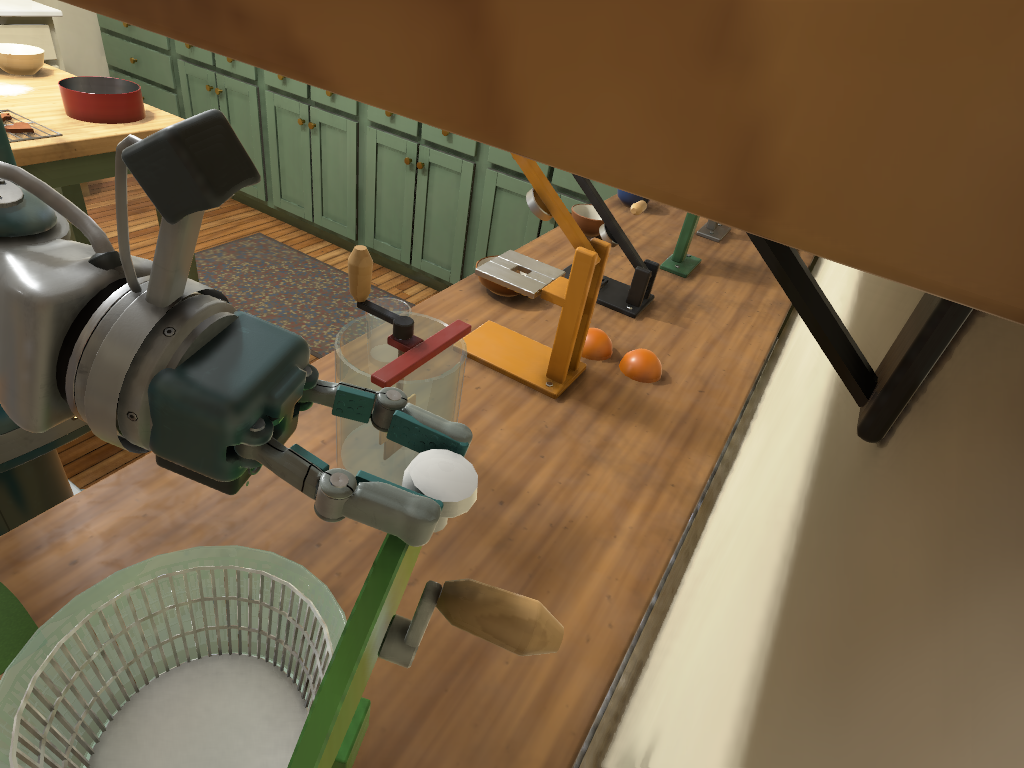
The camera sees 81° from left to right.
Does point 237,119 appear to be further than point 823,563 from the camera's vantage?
Yes

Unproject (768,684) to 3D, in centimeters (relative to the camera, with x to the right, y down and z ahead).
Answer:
(4.9, 5.7, 11.6)

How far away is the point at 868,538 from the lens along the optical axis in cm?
9.8

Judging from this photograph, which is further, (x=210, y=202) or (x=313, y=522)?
(x=313, y=522)

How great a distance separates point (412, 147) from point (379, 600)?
8.457 feet

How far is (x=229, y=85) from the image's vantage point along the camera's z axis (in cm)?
292.0

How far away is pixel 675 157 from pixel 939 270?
0.020 metres

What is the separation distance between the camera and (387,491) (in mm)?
218

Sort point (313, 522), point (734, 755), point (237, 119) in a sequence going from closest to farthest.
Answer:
point (734, 755), point (313, 522), point (237, 119)

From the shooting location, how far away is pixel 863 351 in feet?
0.638

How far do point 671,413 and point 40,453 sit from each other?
88.4 cm

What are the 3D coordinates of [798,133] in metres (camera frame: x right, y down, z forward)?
(0.020, -0.017, 0.042)

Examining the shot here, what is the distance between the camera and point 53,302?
19.8 centimetres

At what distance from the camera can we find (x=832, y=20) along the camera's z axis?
0.038 m

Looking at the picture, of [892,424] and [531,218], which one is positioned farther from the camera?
[531,218]

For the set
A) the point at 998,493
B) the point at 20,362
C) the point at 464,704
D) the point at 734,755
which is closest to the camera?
the point at 998,493

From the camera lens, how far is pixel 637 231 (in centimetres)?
152.1

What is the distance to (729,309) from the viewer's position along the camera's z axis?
1.242m

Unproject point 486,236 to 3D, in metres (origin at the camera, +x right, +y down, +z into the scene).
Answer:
(-0.108, -0.623, 2.550)

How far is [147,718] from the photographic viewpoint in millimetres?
459

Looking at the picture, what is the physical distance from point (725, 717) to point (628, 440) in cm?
72.0

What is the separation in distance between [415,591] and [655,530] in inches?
11.58

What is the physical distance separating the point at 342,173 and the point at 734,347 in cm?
227.6
